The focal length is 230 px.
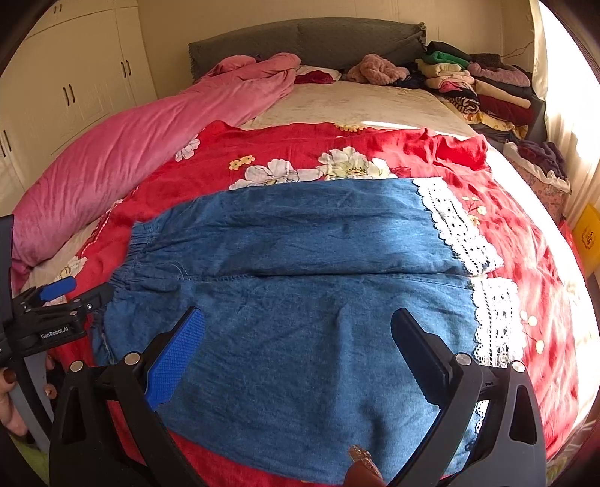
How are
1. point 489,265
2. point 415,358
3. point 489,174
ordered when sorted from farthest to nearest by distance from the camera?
point 489,174
point 489,265
point 415,358

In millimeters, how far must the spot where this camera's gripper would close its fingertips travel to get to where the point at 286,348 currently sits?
77

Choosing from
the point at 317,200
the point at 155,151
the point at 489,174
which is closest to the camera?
the point at 317,200

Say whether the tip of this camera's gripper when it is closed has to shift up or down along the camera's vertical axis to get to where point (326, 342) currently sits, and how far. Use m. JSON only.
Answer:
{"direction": "down", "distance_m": 0.046}

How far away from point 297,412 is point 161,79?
10.135 feet

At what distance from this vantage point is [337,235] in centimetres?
26.9

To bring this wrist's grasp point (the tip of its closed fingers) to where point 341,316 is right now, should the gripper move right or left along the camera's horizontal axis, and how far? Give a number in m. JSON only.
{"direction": "right", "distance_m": 0.038}

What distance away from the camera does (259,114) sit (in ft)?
2.570

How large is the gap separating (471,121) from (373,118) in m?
1.027

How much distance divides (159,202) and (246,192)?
19.0 cm

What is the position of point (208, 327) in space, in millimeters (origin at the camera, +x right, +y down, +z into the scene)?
(-86, 79, 201)

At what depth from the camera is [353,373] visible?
166 mm

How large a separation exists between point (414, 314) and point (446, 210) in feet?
0.662

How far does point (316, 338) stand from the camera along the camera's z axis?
0.187m

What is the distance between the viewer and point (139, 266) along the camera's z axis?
0.845 ft

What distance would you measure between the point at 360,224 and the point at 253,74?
1.272 meters

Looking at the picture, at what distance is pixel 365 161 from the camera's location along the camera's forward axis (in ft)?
1.282

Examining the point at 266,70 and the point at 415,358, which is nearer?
the point at 415,358

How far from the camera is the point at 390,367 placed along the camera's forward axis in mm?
164

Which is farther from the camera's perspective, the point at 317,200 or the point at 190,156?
the point at 190,156

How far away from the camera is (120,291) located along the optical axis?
0.229 m

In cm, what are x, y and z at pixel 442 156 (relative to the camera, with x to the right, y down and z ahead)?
(31.2, -19.5, 39.7)

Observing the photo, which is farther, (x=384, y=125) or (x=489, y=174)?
(x=384, y=125)

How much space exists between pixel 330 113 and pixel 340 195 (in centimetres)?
55.1

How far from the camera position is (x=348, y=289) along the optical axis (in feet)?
0.708

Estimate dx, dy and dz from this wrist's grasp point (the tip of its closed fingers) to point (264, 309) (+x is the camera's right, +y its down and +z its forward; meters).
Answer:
(-0.033, 0.024, 0.084)

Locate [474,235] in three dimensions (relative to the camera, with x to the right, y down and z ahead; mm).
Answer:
(247, -16, 252)
